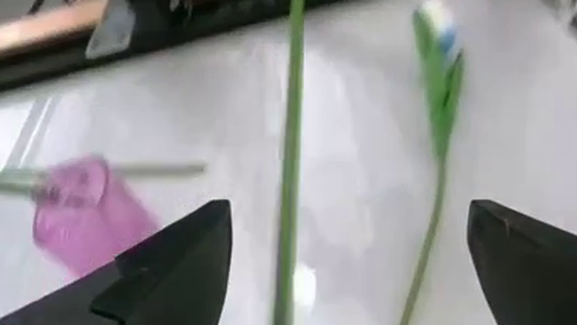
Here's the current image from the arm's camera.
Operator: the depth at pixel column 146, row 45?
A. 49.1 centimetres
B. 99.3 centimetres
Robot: A
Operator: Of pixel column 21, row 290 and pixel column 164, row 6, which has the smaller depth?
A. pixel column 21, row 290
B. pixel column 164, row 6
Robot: A
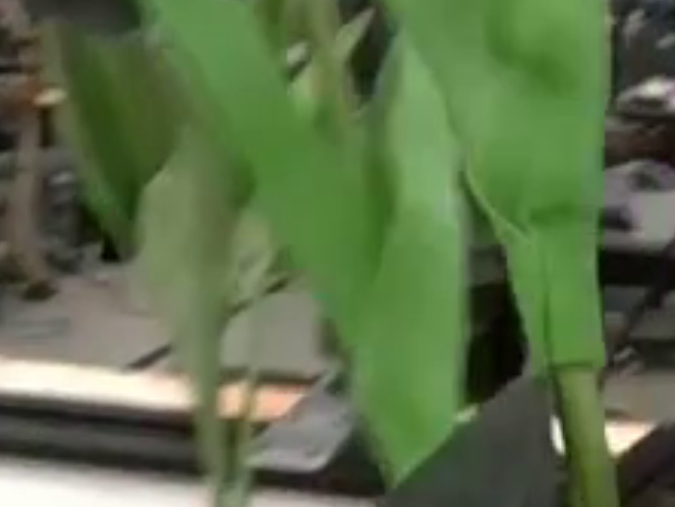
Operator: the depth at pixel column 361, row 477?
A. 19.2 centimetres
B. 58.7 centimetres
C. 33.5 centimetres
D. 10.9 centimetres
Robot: B
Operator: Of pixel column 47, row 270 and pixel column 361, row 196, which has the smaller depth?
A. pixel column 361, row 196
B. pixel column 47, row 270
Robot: A
